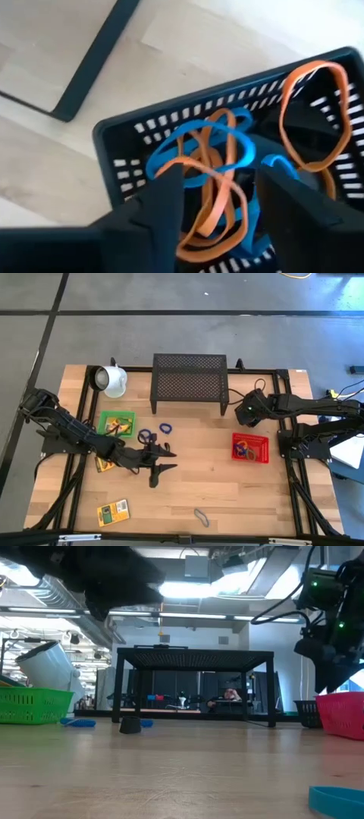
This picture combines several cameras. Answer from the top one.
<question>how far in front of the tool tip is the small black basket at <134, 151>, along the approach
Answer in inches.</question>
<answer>Approximately 2.1 in.</answer>
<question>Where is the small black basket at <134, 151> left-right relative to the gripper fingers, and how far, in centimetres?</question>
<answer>Probably 5.3 cm left.</answer>
